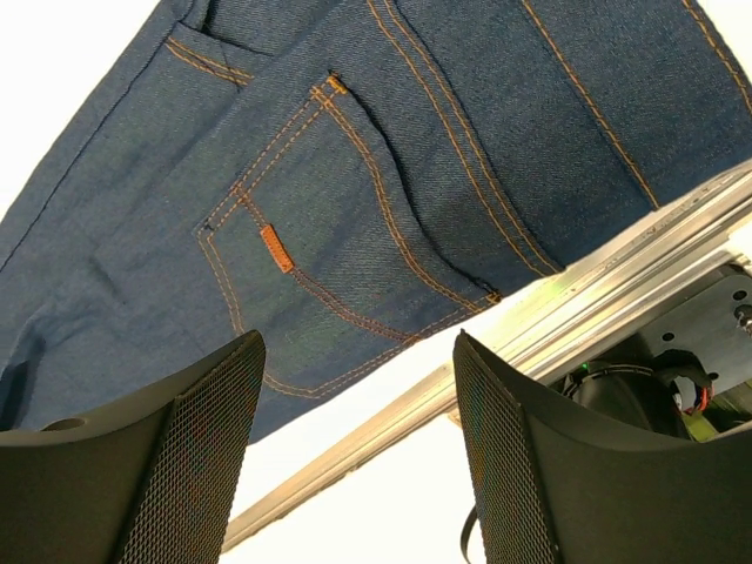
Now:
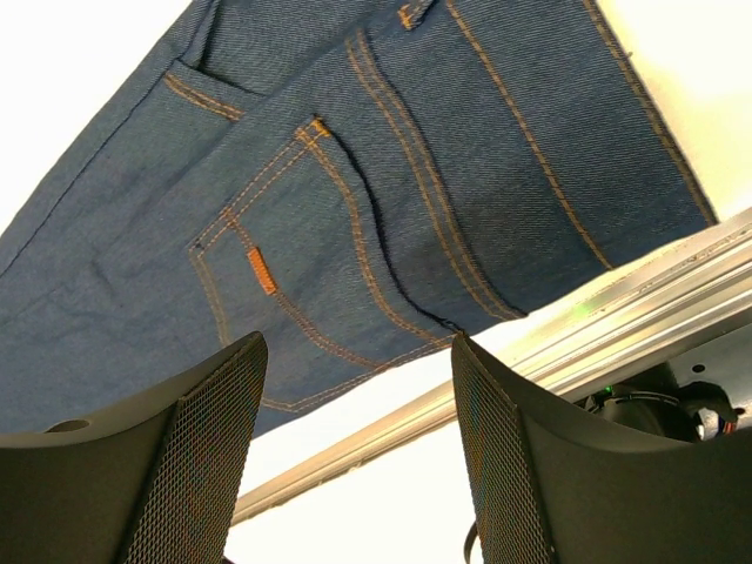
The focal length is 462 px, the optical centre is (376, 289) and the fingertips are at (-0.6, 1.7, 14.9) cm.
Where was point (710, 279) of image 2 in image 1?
[672, 247]
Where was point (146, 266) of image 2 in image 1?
[151, 255]
